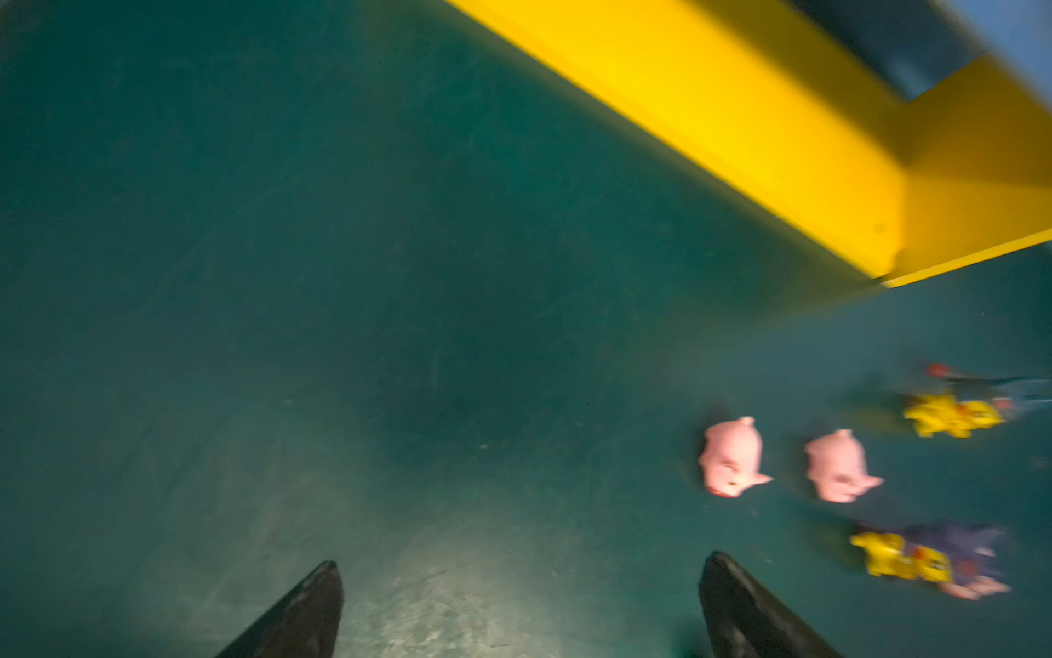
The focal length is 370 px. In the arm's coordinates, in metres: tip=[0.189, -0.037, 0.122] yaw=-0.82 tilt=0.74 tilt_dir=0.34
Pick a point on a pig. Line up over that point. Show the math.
Pig: pixel (729, 460)
Spot straight below the gripper: (448, 500)
Gap right in the picture: about 0.171 m
Gap up in the picture: about 0.017 m
Picture right, in the arm's axes = (cos(yaw), sin(yaw)) = (cos(-0.82), sin(-0.82)) = (0.682, -0.731)
Picture up, in the arm's axes = (-sin(yaw), cos(yaw)) = (0.731, 0.682)
Move = gap right * picture right + gap up * picture up = 0.171 * (0.682, -0.731) + 0.017 * (0.731, 0.682) = (0.129, -0.113) m
Goal = tip + move = (0.189, -0.037) + (0.129, -0.113) = (0.318, -0.150) m
Length of the move = sqrt(0.129^2 + (-0.113)^2) = 0.171 m
Lined up to begin with (within 0.02 m)? 0.171 >= 0.02, so no
